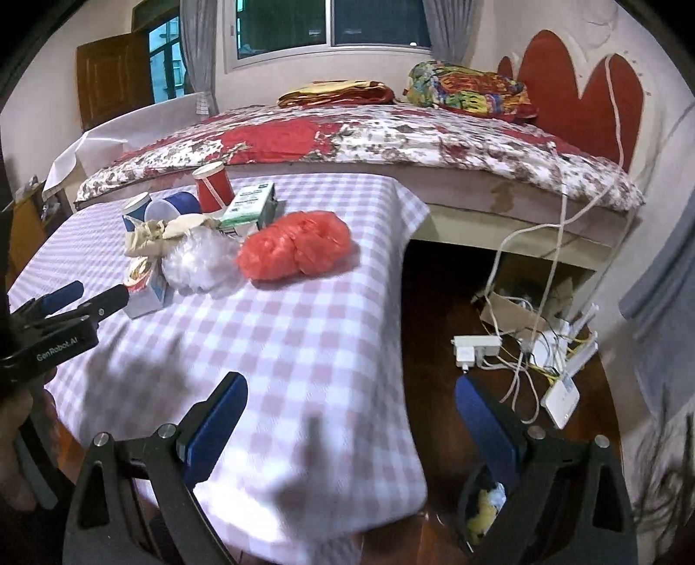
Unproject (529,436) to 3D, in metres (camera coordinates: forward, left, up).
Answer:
(0.062, -0.056, -0.043)

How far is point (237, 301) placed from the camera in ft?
0.78

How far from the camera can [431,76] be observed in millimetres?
947

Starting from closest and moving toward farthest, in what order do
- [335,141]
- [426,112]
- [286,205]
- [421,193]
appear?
1. [286,205]
2. [335,141]
3. [421,193]
4. [426,112]

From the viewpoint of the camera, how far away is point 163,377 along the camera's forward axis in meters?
0.18

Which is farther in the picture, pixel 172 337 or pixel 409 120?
pixel 409 120

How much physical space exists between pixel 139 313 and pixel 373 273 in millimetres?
259

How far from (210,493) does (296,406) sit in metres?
0.09

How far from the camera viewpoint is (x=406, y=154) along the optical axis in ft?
1.45

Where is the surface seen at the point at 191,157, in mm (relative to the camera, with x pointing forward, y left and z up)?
(496, 388, 345)

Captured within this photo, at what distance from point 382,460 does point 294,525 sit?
0.09 metres

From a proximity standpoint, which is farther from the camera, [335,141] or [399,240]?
[335,141]

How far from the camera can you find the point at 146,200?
0.28 m

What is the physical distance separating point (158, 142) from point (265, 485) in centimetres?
133.8

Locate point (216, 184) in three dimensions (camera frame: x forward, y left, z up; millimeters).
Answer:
(331, 198, 170)

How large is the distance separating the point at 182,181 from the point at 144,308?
1.590 feet

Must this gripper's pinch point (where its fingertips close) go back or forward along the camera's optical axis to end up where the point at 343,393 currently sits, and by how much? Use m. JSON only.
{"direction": "forward", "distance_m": 0.040}

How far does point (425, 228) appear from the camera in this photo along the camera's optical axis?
57.3 centimetres

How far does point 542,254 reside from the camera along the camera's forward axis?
0.54m

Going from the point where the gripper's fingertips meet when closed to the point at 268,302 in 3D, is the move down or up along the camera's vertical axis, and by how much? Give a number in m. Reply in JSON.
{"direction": "up", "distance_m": 0.034}

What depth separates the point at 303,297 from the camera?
23.4 cm

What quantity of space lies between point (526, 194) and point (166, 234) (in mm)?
629

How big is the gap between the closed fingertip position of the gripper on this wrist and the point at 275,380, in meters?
0.08

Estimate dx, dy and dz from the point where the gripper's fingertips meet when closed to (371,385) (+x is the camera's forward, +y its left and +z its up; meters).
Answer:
(0.058, -0.014, -0.026)

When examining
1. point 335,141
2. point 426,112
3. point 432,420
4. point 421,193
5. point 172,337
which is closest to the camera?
point 172,337

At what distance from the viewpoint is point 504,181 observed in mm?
440
